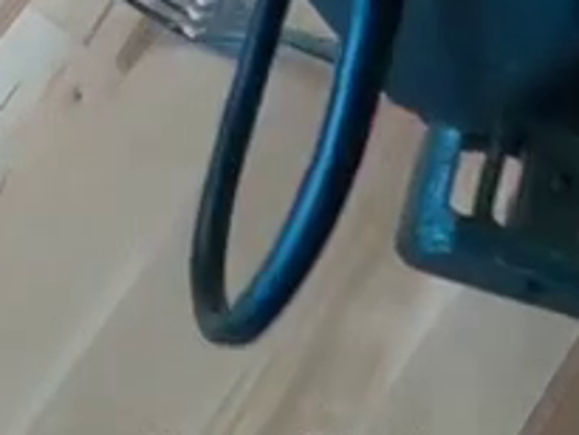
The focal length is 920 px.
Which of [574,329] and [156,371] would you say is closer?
[156,371]

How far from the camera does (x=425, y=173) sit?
0.208m

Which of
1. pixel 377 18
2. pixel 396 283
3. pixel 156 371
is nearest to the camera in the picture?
pixel 377 18

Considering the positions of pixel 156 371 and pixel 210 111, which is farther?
pixel 210 111

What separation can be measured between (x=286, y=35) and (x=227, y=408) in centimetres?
13.3

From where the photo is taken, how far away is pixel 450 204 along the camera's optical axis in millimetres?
204

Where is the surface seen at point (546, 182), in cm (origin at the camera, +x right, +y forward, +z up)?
(5.3, 20.2, 0.7)

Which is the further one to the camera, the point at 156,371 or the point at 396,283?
the point at 396,283

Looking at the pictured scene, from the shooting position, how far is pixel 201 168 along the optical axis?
31.8cm

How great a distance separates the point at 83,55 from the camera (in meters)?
0.321

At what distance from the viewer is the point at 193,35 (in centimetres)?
33.0

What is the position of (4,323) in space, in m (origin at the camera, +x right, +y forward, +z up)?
(-0.094, 0.292, -0.035)

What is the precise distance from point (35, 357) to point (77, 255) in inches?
1.46

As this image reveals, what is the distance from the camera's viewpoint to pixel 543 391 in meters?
0.319

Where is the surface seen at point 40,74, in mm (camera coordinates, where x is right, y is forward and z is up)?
(-87, 317, 49)

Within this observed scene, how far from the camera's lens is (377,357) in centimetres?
31.2

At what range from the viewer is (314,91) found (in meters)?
0.333

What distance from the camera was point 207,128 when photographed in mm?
322

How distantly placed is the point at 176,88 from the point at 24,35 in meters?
0.057

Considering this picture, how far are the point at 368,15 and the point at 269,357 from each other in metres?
0.194

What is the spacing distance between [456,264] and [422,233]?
10 mm

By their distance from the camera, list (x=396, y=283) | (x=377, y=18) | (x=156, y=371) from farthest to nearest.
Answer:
1. (x=396, y=283)
2. (x=156, y=371)
3. (x=377, y=18)
